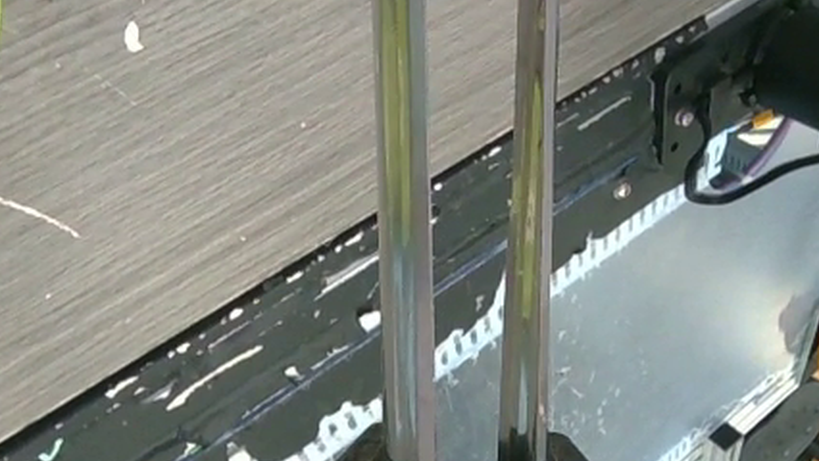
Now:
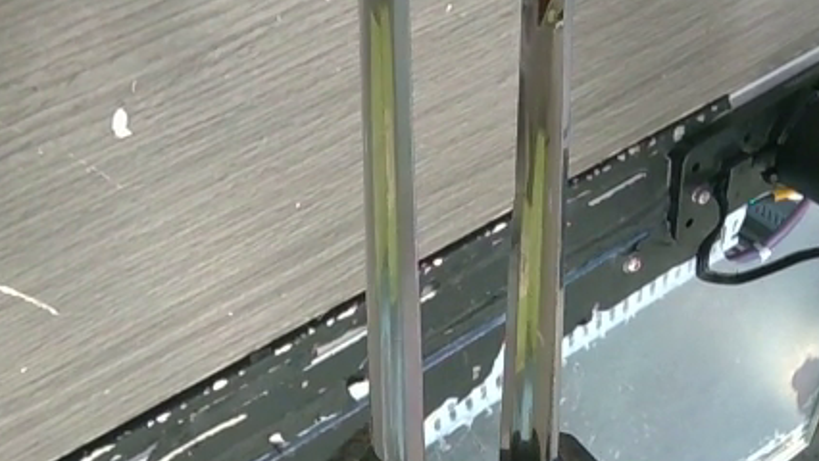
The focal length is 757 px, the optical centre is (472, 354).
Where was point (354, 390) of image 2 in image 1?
[365, 321]
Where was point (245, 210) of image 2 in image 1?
[253, 129]
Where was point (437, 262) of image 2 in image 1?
[437, 186]
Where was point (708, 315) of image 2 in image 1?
[696, 246]
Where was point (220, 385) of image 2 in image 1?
[235, 314]
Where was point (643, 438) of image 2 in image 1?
[640, 376]
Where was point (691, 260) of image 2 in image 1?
[678, 186]
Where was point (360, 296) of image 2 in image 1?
[366, 224]
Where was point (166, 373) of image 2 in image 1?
[183, 301]
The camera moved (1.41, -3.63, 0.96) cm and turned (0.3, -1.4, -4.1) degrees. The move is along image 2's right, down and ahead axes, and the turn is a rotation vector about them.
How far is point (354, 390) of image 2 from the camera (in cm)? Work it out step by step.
In image 1: (365, 321)
Lens distortion: small
Corrected for the turn = (365, 321) rotated by (-0.3, 1.4, 4.1) degrees = (386, 318)
Shift in y = 318 − 390 = -72 px
Pixels from centre = 318 − 354 = -36 px
Depth = (focal length × move down − pixels from centre × move ahead) / shift = (757 × (-3.63) − (-36) × 0.96) / (-72) = (-2747.91 − (-34.56)) / (-72) = -2713.35 / (-72) = 37.7 cm
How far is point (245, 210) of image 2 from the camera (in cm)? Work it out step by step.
In image 1: (253, 129)
Lens distortion: small
Corrected for the turn = (253, 129) rotated by (-0.3, 1.4, 4.1) degrees = (290, 120)
Shift in y = 120 − 210 = -90 px
Pixels from centre = 120 − 354 = -234 px
Depth = (focal length × move down − pixels from centre × move ahead) / shift = (757 × (-3.63) − (-234) × 0.96) / (-90) = (-2747.91 − (-224.64)) / (-90) = -2523.27 / (-90) = 28.0 cm
